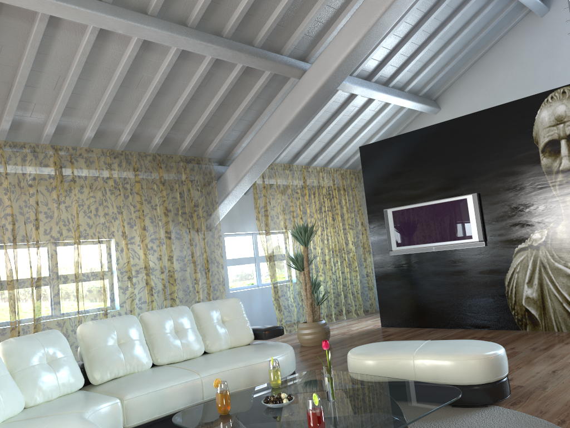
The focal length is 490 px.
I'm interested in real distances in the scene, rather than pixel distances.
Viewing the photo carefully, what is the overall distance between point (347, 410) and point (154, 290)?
8.28 meters

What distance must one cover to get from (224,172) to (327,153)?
2046 millimetres

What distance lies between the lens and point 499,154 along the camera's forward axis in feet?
18.9

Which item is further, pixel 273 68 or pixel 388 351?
pixel 273 68

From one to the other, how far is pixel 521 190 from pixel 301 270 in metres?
2.75

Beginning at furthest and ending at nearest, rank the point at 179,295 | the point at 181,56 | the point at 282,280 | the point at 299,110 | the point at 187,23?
the point at 282,280
the point at 179,295
the point at 299,110
the point at 181,56
the point at 187,23

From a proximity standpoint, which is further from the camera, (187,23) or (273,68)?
(273,68)

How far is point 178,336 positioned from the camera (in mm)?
3850

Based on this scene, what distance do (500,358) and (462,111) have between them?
5449 mm

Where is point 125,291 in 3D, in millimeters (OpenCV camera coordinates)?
(-3245, 1569, 10045)

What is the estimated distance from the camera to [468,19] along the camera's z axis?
6.72 meters

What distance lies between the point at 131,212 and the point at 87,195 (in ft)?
3.32

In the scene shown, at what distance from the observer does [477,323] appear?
598 centimetres

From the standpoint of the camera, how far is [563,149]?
17.4 ft

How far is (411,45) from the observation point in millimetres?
6699

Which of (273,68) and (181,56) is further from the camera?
(273,68)

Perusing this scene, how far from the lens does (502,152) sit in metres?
5.74

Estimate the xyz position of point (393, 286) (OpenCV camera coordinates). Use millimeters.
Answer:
(1496, 1004, 6821)

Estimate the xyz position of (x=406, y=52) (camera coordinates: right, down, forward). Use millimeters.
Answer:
(1659, -2216, 6765)

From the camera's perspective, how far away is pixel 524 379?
3706 mm

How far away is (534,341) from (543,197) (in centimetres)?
157

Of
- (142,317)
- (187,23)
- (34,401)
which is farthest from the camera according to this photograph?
(187,23)

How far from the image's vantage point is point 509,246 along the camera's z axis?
5.70 metres
